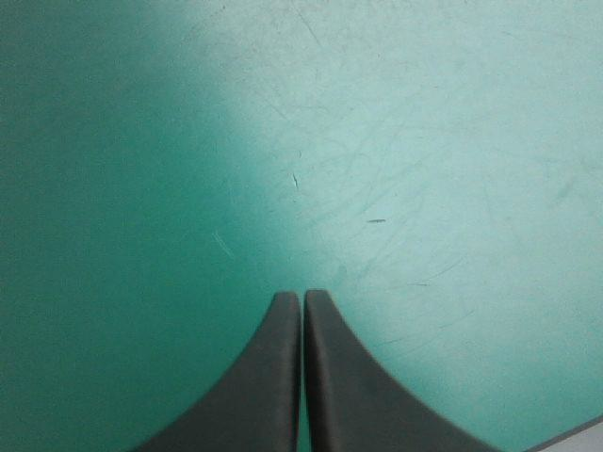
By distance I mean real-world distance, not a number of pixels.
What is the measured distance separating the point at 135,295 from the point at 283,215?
3.65 inches

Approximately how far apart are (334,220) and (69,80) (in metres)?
0.19

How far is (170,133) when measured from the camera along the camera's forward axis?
28.0cm

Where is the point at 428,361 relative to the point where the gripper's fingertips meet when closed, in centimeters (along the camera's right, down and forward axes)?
(6.3, 4.7, 11.3)

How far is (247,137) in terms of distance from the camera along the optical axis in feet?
0.90

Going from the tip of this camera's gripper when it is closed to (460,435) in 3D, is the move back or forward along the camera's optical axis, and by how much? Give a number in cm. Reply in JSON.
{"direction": "back", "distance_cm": 5.9}

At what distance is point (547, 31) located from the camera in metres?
0.27

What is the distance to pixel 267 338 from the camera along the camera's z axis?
9.1cm

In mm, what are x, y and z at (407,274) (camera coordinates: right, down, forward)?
(57, 38, 244)

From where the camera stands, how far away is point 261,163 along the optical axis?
0.27m

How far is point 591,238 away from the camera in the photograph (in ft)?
0.78

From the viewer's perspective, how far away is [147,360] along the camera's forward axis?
0.817 ft

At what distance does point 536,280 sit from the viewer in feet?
0.78

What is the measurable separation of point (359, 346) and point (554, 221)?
0.20 meters

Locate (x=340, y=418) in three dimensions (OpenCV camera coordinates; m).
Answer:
(0.006, 0.030, 0.065)

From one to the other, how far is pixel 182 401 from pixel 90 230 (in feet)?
0.36

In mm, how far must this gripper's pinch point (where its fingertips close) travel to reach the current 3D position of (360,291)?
129

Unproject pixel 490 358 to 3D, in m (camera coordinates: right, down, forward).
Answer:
(0.094, 0.076, 0.230)

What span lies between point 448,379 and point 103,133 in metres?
0.24

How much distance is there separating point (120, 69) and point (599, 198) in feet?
0.93

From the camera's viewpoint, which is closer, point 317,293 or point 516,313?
point 317,293

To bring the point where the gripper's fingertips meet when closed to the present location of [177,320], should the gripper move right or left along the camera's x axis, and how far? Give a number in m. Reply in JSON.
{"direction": "left", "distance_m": 0.066}

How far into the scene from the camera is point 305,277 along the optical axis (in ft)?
0.82

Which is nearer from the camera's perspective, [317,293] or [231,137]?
[317,293]
